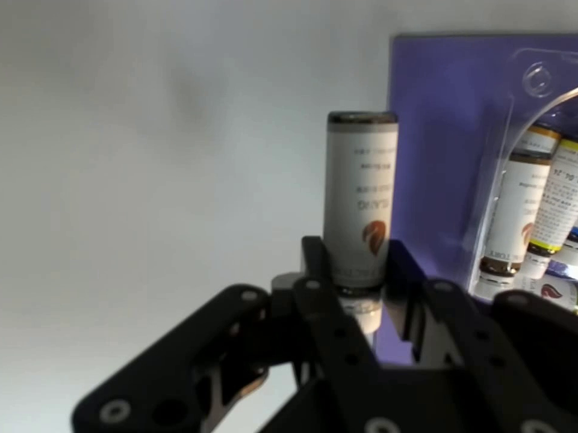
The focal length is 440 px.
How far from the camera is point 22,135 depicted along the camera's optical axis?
274 millimetres

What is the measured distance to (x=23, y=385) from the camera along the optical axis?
31.5 cm

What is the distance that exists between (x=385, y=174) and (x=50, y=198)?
0.231 meters

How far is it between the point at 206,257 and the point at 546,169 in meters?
0.198

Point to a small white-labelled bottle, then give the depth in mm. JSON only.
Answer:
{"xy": [360, 180], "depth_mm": 145}

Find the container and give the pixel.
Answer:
(496, 142)

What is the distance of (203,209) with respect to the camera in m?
0.281

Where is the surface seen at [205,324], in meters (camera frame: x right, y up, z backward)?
(-0.020, -0.026, -0.106)

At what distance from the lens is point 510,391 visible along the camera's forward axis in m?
0.081

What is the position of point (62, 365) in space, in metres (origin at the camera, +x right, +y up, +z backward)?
(-0.162, -0.107, -0.310)

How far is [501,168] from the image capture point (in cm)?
21.2

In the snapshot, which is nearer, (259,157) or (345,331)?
(345,331)

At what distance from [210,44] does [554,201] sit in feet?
0.686

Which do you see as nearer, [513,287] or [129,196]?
[513,287]

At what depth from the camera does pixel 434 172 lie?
26.9 cm

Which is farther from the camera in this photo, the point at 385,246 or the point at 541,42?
the point at 541,42

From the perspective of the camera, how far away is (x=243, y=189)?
10.89 inches

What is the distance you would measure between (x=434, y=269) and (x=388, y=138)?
16.2 cm

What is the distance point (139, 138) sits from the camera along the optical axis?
27.2 cm
